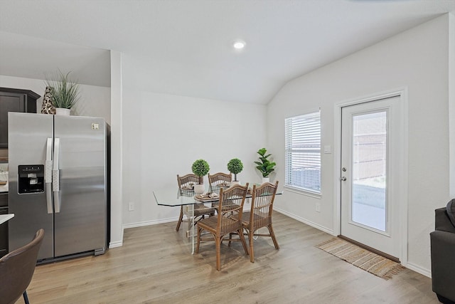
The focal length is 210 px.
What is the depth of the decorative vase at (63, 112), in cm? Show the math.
Opposite edges: (55, 111), (70, 112)
Real span ≈ 19.8 cm
Apparent span = √((70 − 55)² + (112 − 111)²) = 15 px
Distance from the camera = focal length × real span ÷ apparent span = 210 × 19.8 ÷ 15 = 277.2 cm
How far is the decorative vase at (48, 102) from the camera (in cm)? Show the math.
Opposite edges: (48, 86), (46, 114)
Real span ≈ 37.1 cm
Apparent span = √((48 − 46)² + (114 − 86)²) = 28 px
Distance from the camera = focal length × real span ÷ apparent span = 210 × 37.1 ÷ 28 = 278.2 cm
